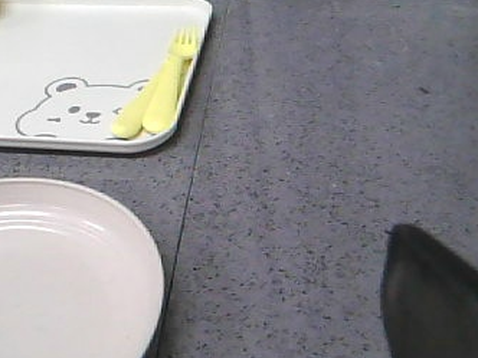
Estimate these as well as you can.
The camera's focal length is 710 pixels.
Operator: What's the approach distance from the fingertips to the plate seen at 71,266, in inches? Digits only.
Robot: 9.8
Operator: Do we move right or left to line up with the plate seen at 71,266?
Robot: left
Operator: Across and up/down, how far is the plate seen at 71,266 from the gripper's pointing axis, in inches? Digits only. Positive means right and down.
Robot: [-2.6, 6.5]
